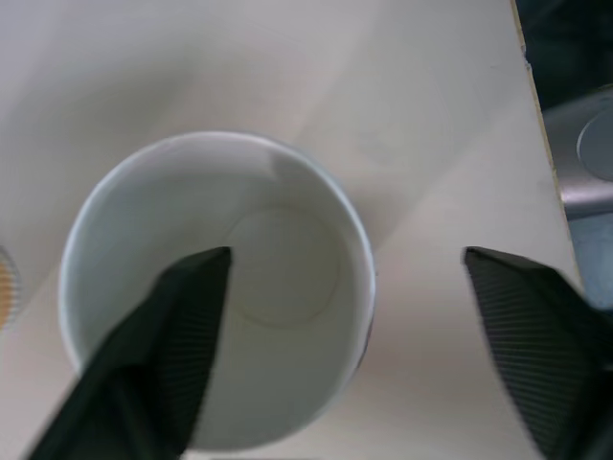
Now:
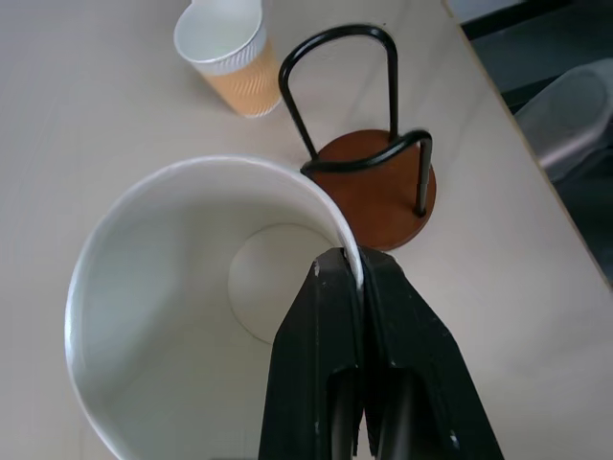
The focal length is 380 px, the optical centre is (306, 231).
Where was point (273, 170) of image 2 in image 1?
moved
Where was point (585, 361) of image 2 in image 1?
[479, 147]
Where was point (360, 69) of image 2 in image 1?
out of view
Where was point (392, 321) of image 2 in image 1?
on the gripper
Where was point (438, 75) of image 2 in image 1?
out of view
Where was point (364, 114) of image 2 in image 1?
out of view
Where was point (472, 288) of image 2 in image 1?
[345, 33]
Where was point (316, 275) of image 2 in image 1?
on the gripper
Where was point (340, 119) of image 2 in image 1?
out of view
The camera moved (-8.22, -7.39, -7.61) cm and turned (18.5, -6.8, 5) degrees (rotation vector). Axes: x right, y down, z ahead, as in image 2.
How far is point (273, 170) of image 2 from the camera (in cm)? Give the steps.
In image 1: it moved, so can't triangulate
Estimated depth ~ 8.4 cm
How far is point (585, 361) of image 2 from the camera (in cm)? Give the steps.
In image 1: (479, 147)
Lens distortion: small
Without the rotation = (479, 147) rotated by (-18.5, 6.8, -5) degrees = (529, 253)
Shift in y = 253 - 361 = -108 px
Pixels from centre = 253 - 231 = 22 px
Depth = (focal length * move down - pixels from centre * move ahead) / shift = (380 * (-7.39) - 22 * (-7.61)) / (-108) = (-2808.2 - (-167.42)) / (-108) = -2640.78 / (-108) = 24.5 cm
